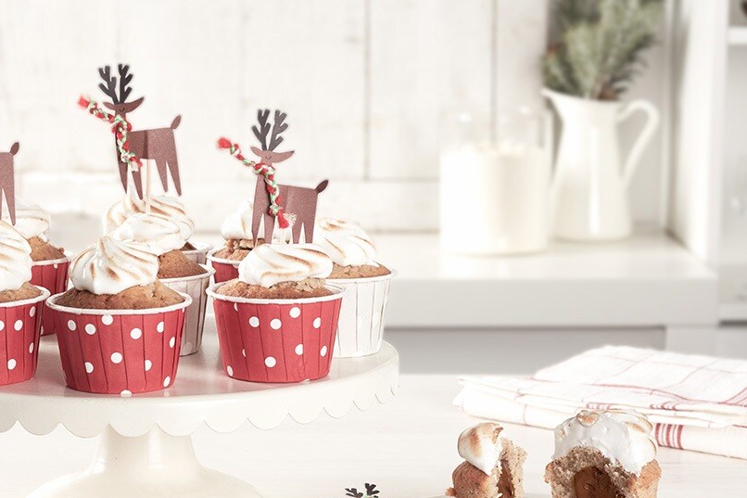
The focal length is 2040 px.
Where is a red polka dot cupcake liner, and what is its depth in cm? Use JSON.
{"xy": [120, 348], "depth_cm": 102.1}
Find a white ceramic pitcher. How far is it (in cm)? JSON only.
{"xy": [594, 166], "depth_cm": 205.2}
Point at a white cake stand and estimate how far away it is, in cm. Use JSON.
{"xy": [145, 442], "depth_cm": 107.1}
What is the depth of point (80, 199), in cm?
212.8
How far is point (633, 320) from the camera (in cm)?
178.9
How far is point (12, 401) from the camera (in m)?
1.011
